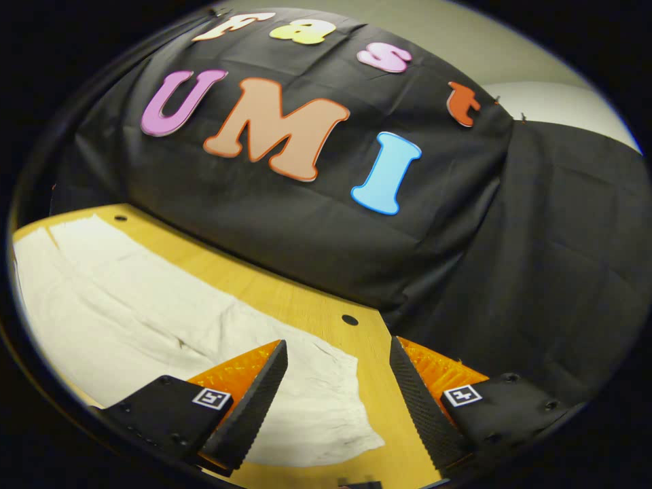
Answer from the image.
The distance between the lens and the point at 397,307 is 31.1 in.
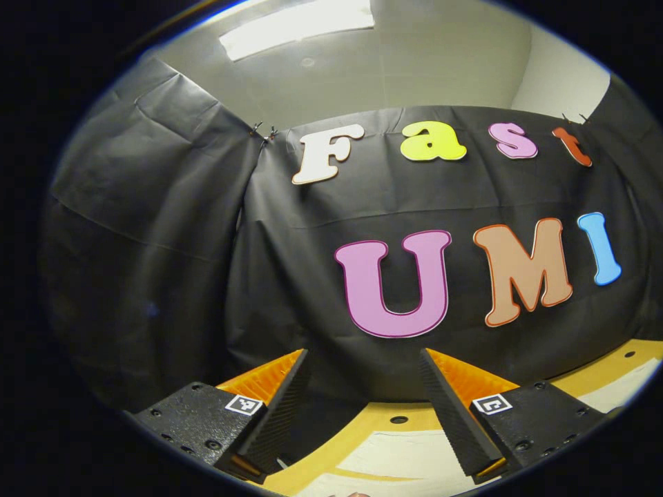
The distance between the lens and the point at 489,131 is 25.5 in.
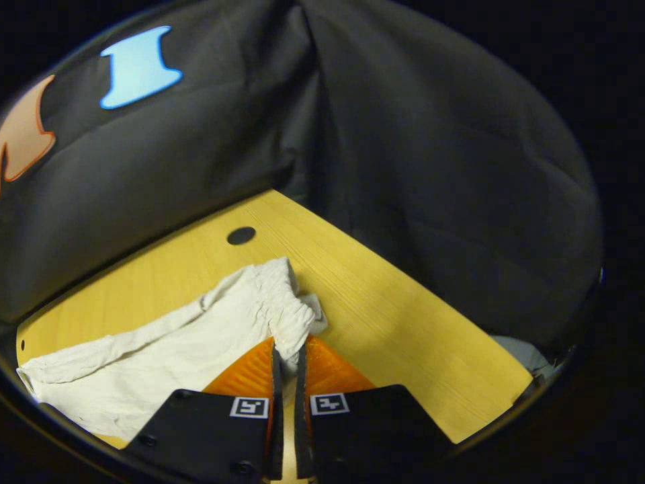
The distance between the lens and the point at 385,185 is 23.9 in.
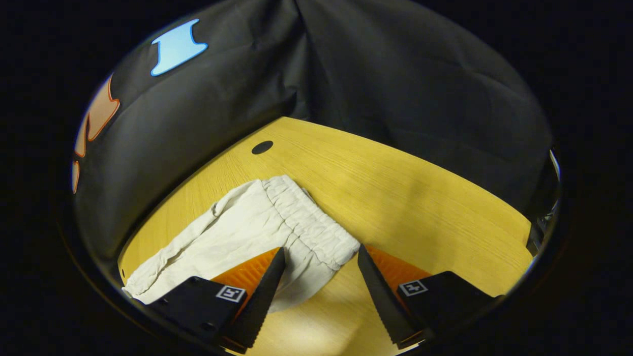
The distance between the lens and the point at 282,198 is 7.5 in.
